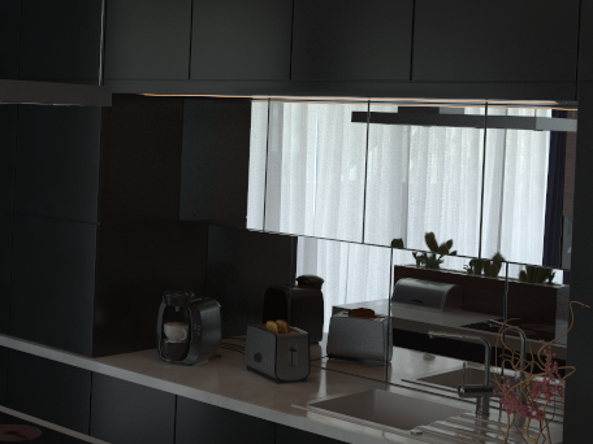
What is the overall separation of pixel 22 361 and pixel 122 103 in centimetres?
126

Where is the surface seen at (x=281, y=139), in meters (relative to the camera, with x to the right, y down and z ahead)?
(-0.06, -0.34, 4.70)

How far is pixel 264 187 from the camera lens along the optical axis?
188 inches

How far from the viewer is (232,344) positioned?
5.18 metres

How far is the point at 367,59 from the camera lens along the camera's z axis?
384 cm

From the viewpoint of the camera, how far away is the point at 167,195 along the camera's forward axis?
5.02m

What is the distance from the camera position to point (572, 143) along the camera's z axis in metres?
3.92

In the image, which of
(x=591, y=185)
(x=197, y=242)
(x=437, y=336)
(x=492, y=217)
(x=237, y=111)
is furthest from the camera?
(x=197, y=242)

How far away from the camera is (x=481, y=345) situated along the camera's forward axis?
439 cm

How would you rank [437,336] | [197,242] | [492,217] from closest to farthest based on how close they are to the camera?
[492,217] → [437,336] → [197,242]

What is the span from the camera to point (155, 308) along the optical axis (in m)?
5.03

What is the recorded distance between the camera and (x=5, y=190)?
5.10 meters

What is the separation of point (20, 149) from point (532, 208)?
2.27 meters

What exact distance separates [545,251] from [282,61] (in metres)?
1.10

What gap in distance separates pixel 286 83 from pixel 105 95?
0.88 metres

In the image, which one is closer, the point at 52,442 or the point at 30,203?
the point at 52,442

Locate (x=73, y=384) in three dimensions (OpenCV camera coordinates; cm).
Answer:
(-94, 69, 484)

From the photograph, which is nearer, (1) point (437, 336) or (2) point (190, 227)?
(1) point (437, 336)

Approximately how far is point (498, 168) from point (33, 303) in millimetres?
2134

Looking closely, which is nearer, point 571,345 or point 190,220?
point 571,345

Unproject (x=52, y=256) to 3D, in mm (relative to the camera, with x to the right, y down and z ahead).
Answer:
(-1051, 152, 4906)

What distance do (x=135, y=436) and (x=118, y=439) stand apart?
105mm

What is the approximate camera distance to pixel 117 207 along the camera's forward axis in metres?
4.79
